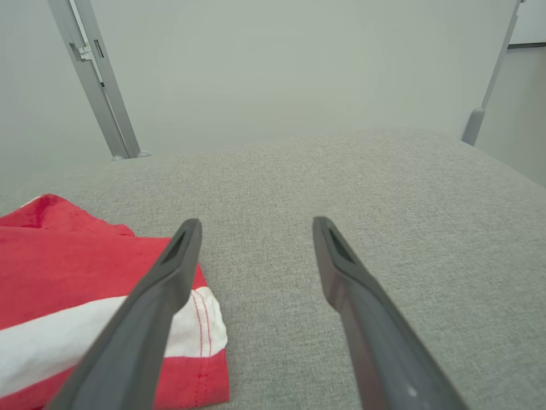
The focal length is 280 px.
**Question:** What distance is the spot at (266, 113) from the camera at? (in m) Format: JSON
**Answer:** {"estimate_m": 0.709}

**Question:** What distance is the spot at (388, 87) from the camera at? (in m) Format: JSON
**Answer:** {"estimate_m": 0.741}

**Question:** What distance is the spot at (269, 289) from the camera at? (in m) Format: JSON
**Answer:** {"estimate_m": 0.197}

